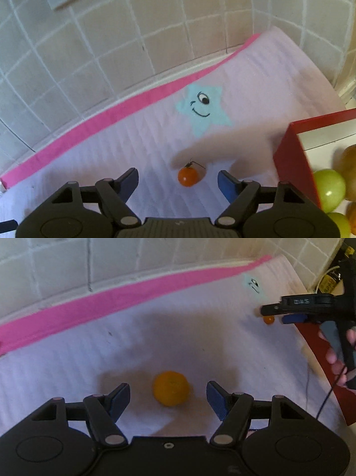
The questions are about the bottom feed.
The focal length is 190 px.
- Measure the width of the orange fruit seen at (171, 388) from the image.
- 0.039 metres
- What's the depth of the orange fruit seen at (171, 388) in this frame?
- 0.177 metres
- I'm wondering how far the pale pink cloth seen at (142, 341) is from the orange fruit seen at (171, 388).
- 0.075 metres
